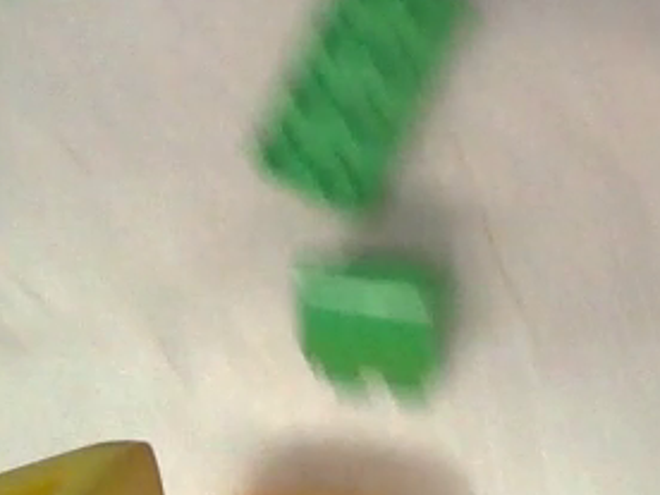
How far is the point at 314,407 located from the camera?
259 millimetres

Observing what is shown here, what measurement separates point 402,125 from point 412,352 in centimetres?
5.6

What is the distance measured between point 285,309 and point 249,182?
3.6 cm

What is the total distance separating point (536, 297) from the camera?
0.782 ft

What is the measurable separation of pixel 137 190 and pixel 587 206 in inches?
4.94

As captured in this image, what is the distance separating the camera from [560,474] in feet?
0.782

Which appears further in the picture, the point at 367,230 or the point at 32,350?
the point at 32,350

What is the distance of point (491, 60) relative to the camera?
0.239 m

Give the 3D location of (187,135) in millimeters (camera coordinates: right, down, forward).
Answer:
(-39, -32, 268)

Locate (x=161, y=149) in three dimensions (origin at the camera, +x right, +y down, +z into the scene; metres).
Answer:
(-0.047, -0.028, 0.271)

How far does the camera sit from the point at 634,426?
0.760ft

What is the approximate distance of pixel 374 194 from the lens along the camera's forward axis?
25.0 centimetres

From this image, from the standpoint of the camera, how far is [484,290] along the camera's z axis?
0.243 m

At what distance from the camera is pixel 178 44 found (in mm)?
268

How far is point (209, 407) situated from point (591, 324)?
4.20 inches

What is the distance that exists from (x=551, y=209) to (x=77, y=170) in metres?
0.136

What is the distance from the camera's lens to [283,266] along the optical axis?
0.854 feet

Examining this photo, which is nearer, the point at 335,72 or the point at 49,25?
the point at 335,72

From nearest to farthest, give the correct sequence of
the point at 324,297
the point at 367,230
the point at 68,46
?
1. the point at 324,297
2. the point at 367,230
3. the point at 68,46

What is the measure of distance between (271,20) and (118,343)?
0.100 meters

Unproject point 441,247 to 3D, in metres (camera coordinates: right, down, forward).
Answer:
(0.029, 0.000, 0.246)

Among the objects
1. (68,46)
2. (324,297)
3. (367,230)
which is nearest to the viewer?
(324,297)
